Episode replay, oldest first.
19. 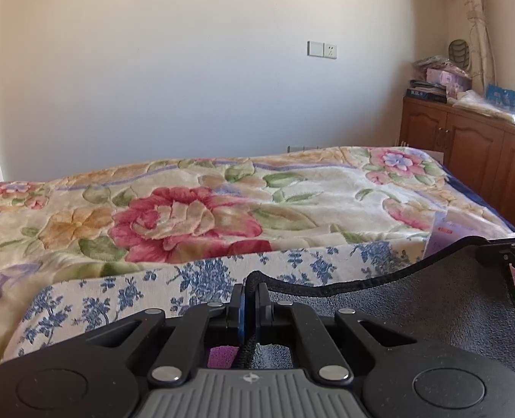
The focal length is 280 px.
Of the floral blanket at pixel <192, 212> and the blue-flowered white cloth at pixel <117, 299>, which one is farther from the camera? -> floral blanket
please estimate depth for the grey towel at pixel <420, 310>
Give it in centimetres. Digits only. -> 19.1
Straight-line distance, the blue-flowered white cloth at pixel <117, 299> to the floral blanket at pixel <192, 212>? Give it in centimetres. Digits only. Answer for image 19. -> 25.7
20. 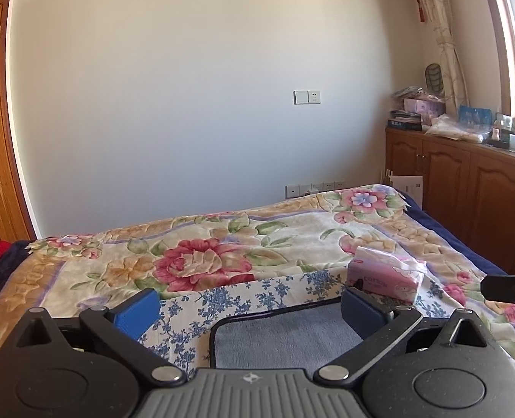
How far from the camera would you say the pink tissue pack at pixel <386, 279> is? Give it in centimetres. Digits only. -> 50.5
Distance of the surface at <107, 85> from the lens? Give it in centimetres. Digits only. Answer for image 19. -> 121.3
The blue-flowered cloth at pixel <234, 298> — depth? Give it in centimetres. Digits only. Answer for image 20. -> 56.8
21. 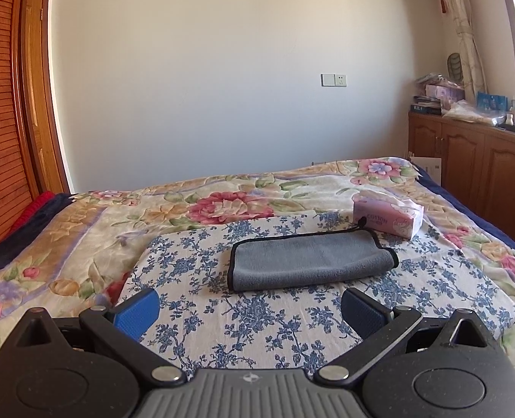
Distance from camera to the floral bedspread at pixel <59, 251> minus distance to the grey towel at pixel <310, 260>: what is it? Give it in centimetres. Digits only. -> 9.5
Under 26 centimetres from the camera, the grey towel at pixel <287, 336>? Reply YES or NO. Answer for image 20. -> NO
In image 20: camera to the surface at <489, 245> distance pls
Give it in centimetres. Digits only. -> 105.1
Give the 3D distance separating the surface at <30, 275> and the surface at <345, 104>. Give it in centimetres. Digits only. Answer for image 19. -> 163.7
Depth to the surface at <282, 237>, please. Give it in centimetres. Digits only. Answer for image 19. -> 43.6
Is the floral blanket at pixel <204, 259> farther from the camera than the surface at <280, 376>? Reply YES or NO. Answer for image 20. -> YES
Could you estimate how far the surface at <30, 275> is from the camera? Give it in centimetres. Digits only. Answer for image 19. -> 30.9
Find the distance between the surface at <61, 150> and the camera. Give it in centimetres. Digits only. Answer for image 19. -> 128.0
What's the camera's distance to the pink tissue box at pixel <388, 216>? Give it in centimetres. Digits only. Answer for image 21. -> 59.2
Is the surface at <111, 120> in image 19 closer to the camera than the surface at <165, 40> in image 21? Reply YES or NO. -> YES
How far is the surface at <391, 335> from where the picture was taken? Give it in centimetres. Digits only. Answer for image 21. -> 7.5
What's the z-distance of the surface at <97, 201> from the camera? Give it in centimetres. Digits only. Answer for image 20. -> 163.2
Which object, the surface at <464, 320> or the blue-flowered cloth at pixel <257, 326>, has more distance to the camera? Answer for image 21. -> blue-flowered cloth at pixel <257, 326>
